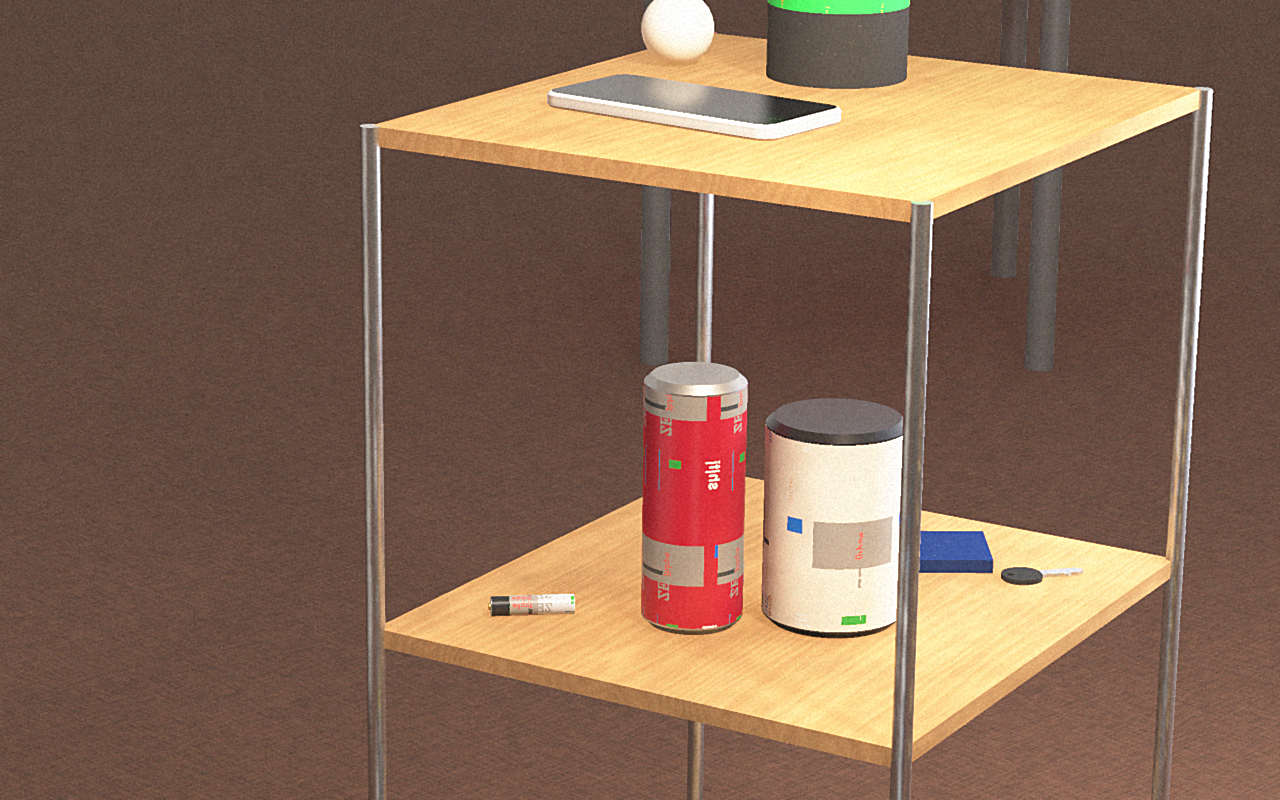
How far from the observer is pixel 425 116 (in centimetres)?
164.3

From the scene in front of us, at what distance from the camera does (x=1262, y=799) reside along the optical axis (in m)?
2.187

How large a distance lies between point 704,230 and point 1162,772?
41.0 centimetres

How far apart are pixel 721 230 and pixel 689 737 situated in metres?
1.814

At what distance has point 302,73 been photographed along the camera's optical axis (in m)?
4.702

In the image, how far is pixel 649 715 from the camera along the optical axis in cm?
231.9

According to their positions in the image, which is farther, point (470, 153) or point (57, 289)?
point (57, 289)

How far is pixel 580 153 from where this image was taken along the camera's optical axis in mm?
1560

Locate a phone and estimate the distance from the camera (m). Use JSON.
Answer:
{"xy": [695, 107], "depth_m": 1.631}

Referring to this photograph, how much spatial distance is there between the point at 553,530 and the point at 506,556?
0.077m

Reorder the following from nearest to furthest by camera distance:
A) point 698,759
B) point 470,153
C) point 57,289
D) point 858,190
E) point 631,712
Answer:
1. point 858,190
2. point 470,153
3. point 698,759
4. point 631,712
5. point 57,289

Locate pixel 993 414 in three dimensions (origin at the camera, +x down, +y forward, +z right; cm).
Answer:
(1.4, 306.2, 33.1)

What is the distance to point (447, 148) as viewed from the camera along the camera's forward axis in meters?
1.596

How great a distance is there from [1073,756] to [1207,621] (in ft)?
1.015

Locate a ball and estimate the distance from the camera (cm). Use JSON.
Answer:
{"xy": [677, 30], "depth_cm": 176.7}

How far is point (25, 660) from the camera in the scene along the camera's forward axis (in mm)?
2410

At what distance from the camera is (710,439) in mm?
1654

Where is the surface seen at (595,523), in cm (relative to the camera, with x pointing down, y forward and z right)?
(7.0, 186.1, -2.5)
